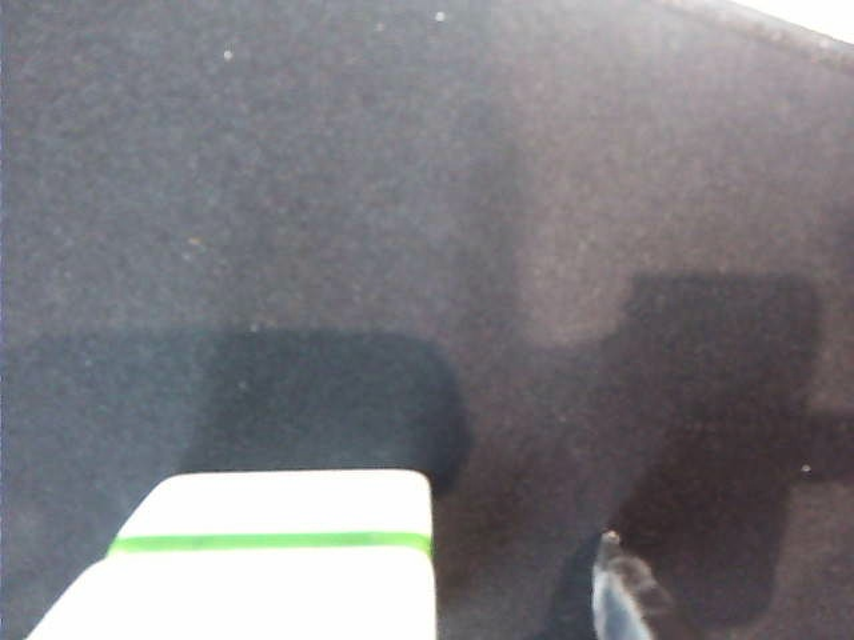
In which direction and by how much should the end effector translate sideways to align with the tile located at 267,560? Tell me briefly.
About 1.1 centimetres left, I think.
